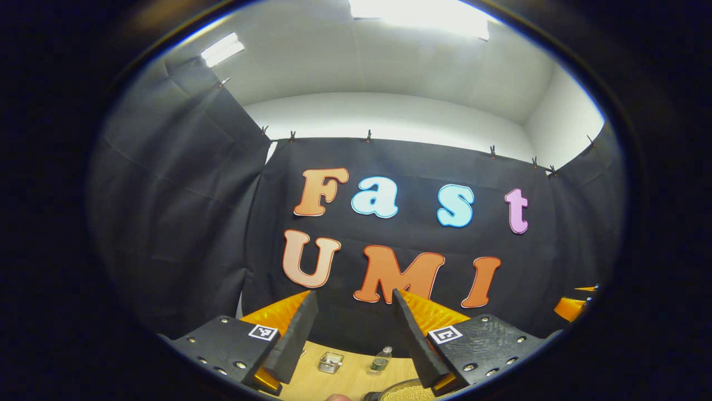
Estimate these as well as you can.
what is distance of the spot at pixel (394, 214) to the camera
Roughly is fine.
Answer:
73 cm
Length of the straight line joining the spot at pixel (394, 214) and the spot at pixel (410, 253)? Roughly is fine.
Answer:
20 cm
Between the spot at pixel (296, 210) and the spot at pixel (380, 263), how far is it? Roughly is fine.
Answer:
49 cm
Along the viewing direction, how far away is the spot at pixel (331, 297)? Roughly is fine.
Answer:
65 cm
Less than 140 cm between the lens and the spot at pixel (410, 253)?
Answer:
yes
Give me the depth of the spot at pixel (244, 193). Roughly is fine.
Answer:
87 cm
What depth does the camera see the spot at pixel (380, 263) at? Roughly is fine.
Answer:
66 cm
